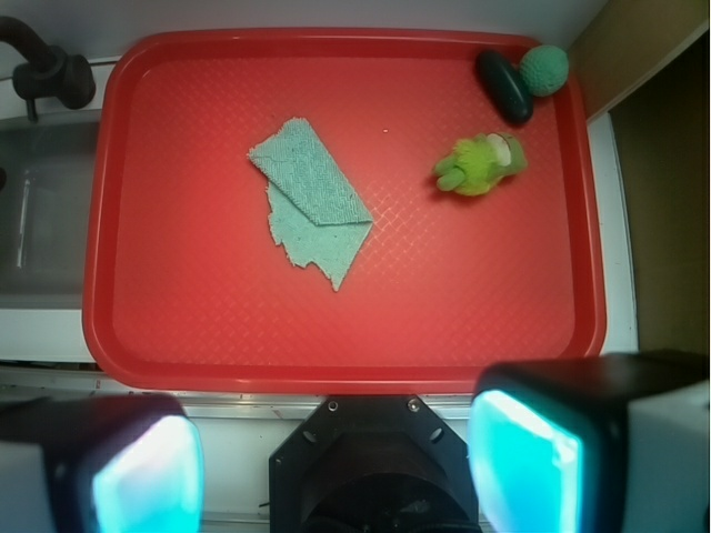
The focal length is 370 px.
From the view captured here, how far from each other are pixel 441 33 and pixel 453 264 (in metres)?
0.20

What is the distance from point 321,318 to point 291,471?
11.5 cm

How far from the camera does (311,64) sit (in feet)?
1.03

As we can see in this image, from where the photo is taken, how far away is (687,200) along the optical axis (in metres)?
0.25

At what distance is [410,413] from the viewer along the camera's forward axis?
0.876 ft

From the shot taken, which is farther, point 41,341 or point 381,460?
point 41,341

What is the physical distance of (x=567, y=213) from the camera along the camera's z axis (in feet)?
1.01

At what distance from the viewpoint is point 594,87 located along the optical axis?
0.29 meters

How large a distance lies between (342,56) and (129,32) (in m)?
0.19

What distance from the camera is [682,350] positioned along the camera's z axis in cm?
25.1

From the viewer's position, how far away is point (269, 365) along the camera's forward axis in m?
0.29

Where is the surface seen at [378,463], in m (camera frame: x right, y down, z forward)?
(0.023, 0.110, 0.207)

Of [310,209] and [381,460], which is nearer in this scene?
[381,460]

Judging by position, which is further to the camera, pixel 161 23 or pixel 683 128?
pixel 161 23

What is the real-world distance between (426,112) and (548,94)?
0.362 ft

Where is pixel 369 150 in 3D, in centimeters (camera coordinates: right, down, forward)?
(2.7, -10.2, 30.7)

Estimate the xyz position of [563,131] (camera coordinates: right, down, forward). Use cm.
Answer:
(20.0, -12.4, 31.1)

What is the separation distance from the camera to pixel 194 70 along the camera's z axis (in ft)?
1.01

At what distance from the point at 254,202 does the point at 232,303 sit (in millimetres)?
84

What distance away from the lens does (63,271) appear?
0.972ft

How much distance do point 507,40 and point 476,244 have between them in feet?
0.61
